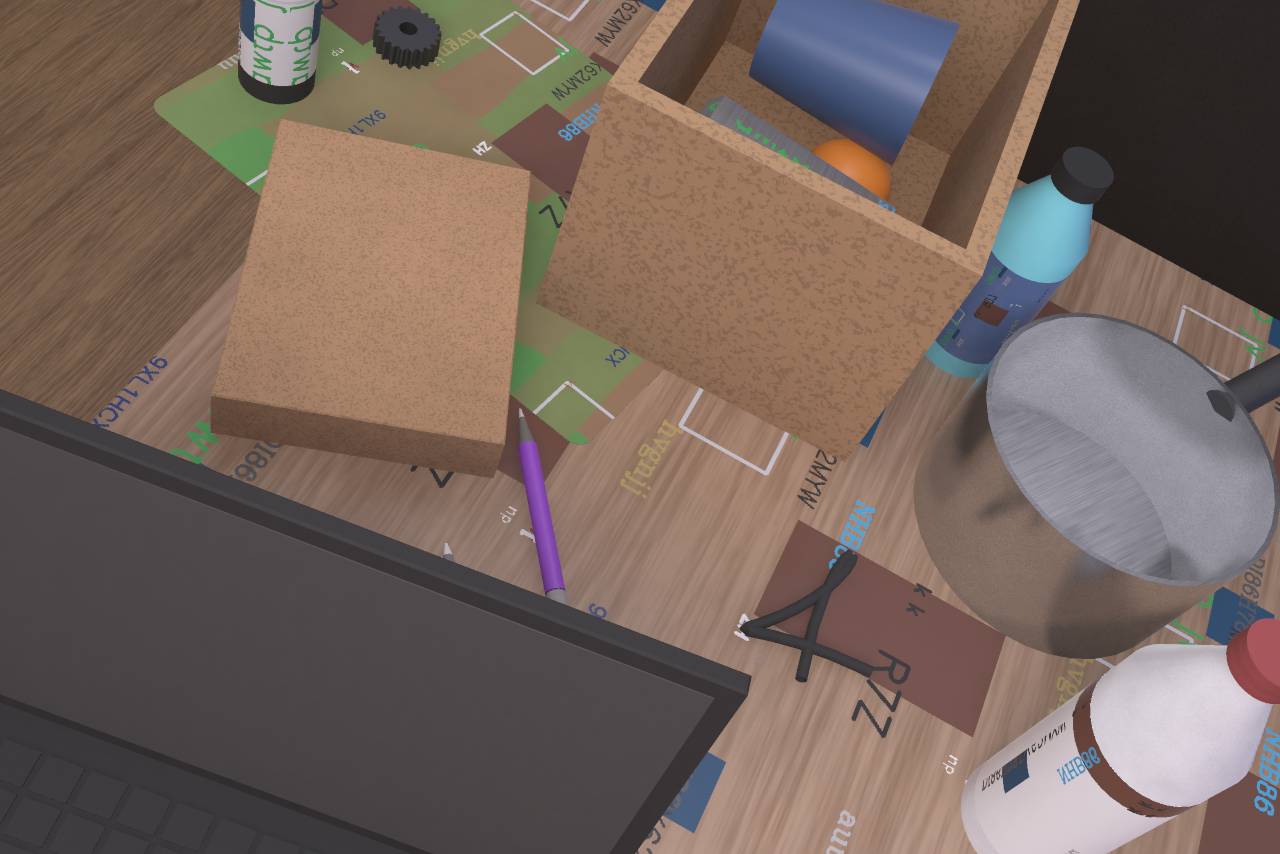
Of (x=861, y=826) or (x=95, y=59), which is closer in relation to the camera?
(x=861, y=826)

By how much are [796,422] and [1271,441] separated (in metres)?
0.341

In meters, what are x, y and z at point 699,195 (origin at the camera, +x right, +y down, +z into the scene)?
(0.030, -0.115, 0.674)

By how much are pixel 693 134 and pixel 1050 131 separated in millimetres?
697

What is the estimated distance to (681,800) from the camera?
0.641 m

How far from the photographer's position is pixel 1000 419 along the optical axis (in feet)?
2.700

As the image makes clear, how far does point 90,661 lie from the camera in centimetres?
52.9

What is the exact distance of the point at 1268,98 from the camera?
1.129 meters

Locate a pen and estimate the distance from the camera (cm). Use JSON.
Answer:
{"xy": [540, 515], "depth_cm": 69.4}

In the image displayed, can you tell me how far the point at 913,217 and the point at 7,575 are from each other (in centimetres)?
61.1

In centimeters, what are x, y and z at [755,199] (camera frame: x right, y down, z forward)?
(5.6, -11.1, 66.2)

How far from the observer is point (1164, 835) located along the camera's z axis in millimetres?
699

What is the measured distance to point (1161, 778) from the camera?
0.551 metres

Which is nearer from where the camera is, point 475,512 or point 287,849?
point 287,849

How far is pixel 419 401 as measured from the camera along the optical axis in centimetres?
68.2

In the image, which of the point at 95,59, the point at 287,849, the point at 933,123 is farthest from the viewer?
the point at 95,59

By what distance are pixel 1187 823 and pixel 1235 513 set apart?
0.559ft

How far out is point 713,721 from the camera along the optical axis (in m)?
0.460

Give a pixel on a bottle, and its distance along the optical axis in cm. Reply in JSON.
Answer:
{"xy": [1129, 749], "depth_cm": 55.6}
